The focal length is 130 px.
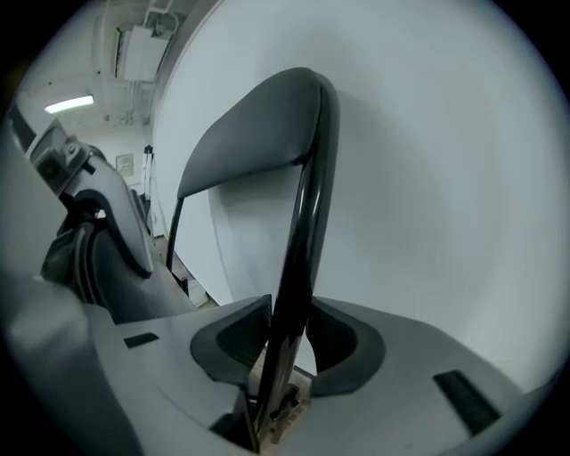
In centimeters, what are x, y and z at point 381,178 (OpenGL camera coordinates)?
(12.7, 6.6, -15.4)

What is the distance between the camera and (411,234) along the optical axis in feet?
0.493

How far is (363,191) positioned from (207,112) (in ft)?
1.627

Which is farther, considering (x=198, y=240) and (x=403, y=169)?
(x=198, y=240)

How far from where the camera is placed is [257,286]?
0.404 m

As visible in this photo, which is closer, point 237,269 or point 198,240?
point 237,269

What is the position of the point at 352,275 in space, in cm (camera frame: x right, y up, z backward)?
(11.7, -8.7, -22.2)

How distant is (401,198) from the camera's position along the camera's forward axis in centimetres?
14.6

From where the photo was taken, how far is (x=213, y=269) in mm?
613

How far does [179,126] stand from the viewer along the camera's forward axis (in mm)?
462

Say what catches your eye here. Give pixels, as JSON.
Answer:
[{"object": "black frame tube", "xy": [299, 268]}, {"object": "backrest", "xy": [255, 134]}]

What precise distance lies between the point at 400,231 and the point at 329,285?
0.548ft

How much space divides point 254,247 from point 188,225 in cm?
57.7

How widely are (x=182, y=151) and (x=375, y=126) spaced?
733 mm

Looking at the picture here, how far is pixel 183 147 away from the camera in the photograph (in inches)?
18.38

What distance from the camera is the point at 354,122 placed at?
0.148 meters

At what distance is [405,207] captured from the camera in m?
0.146

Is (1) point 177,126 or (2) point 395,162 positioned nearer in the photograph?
(2) point 395,162
